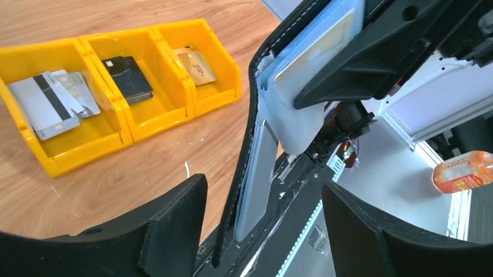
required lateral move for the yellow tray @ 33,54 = left
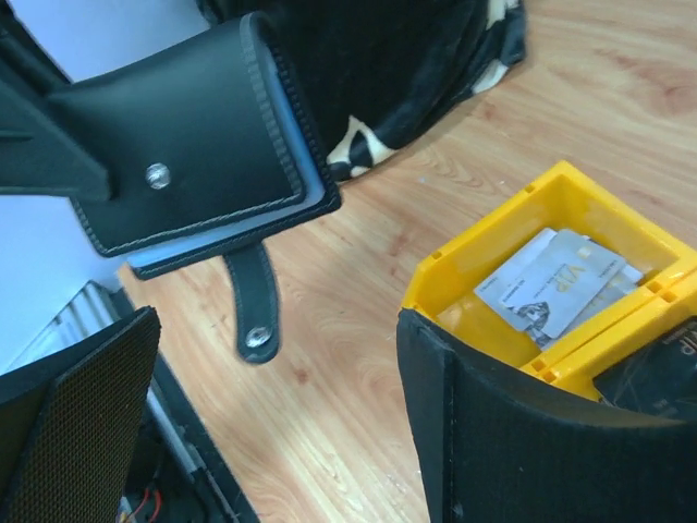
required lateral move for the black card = right
